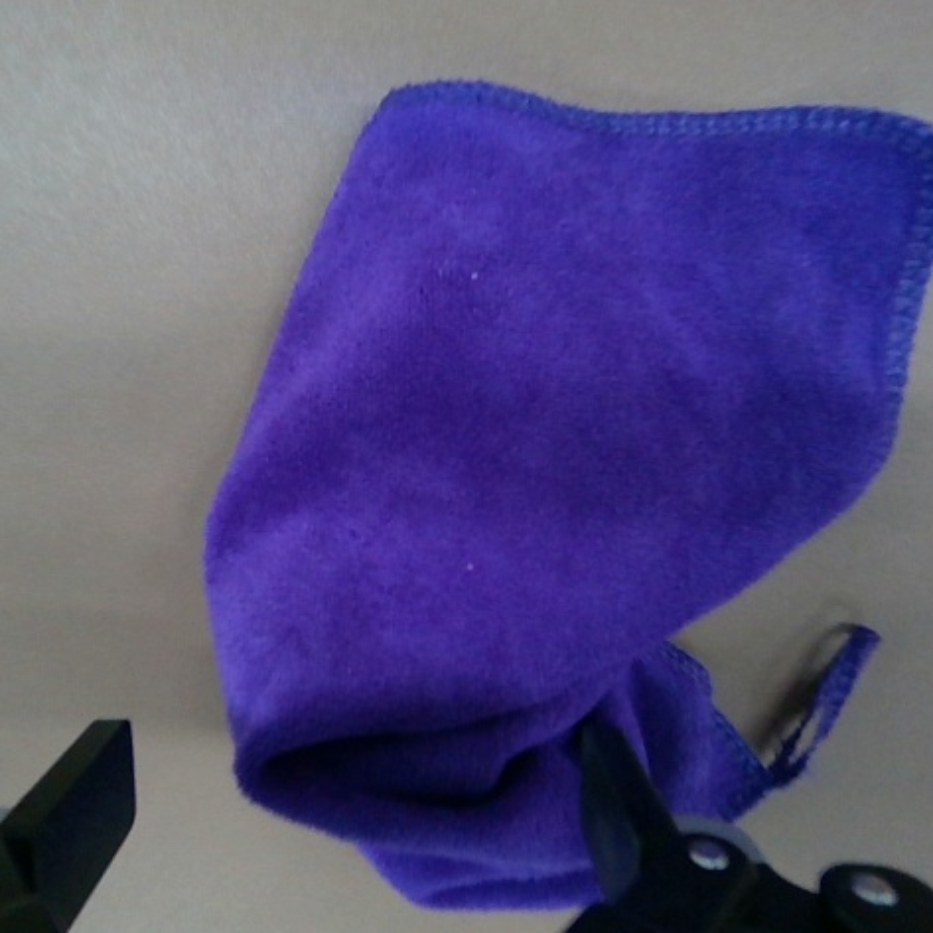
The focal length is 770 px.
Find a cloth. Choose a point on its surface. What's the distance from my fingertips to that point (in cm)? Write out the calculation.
Where the fingertips would meet: at (365, 740), depth: about 16.4 cm
Cloth: at (588, 365), depth: about 16.7 cm
Ahead = object depth - fingertip depth = 16.7 - 16.4 = 0.3 cm
Right of the fingertips: about 4.9 cm
Down from the fingertips: about -8.1 cm
Total distance = sqrt(ahead^2 + right^2 + down^2) = sqrt(0.3^2 + 4.9^2 + (-8.1)^2) = 9.5 cm
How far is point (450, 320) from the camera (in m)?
0.164
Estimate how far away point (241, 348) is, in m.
0.191
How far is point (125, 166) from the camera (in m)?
0.181
